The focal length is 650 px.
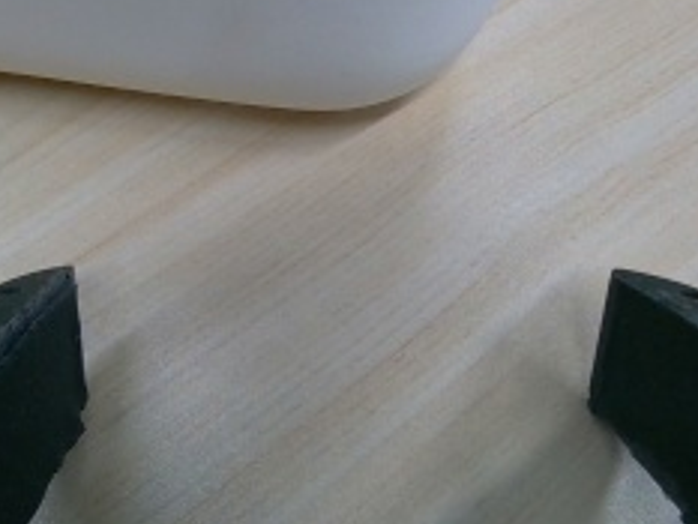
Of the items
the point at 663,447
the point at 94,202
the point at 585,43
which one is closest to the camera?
the point at 663,447

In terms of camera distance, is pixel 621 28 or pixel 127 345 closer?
pixel 127 345

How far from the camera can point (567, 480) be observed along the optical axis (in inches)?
4.32

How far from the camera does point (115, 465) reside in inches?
4.09

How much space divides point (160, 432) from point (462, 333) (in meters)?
0.06

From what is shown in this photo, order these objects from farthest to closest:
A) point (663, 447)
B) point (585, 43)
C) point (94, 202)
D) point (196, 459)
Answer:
point (585, 43), point (94, 202), point (196, 459), point (663, 447)

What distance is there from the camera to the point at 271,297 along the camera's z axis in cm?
11.9

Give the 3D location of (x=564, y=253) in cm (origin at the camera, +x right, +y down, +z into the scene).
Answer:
(4.0, -0.2, 12.7)

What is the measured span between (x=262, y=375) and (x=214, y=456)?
0.62 inches

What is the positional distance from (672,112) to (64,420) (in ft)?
0.44

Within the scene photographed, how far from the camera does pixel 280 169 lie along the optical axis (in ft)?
0.44

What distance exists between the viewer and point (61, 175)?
0.13m

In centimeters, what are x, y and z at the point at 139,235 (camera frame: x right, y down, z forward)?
(-4.1, -0.5, 12.4)

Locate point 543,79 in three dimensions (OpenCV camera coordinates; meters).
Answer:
(0.043, -0.041, 0.149)

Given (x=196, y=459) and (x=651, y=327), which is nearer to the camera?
(x=651, y=327)

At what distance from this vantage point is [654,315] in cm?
8.0

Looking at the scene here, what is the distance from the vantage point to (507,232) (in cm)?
12.9

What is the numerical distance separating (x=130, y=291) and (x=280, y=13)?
58mm

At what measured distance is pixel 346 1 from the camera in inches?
4.57

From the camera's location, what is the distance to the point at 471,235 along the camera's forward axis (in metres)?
0.13

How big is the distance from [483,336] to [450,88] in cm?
5.8

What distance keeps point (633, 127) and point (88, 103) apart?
11.7 cm

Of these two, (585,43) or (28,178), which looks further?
(585,43)
